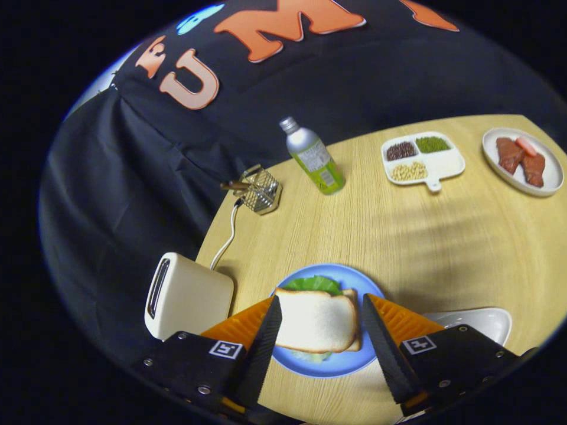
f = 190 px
Taking depth into account, point (453, 146) and the blue plate at (365, 285) are 14.1 inches apart.
The z-distance from the camera to the top bread slice at (316, 320) is 8.7 inches.
The range from the camera to the blue plate at (365, 285) is 8.9 inches.
